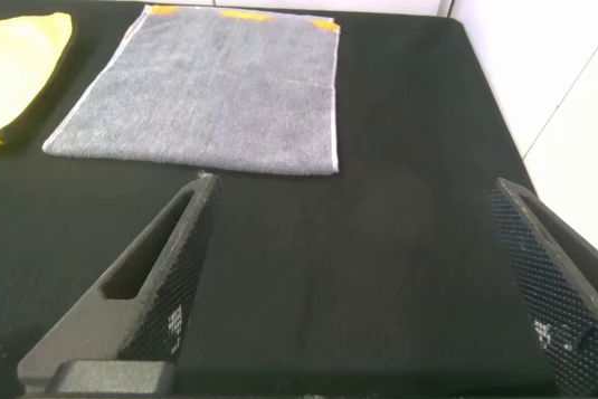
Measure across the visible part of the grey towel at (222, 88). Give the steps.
Actual span ≈ 31.7 cm
Edges: (98, 78), (334, 98)
Span in the image = sqrt((334 - 98)^2 + (98 - 78)^2) = 237 px
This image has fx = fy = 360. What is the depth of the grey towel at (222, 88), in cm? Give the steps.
Distance = focal length * actual span / span in the image = 360 * 31.7 / 237 = 48.2 cm
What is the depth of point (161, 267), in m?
0.084
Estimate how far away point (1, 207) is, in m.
0.357
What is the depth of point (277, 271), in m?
0.329
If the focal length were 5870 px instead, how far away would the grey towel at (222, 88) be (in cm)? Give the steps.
Distance = focal length * actual span / span in the image = 5870 * 31.7 / 237 = 785.1 cm
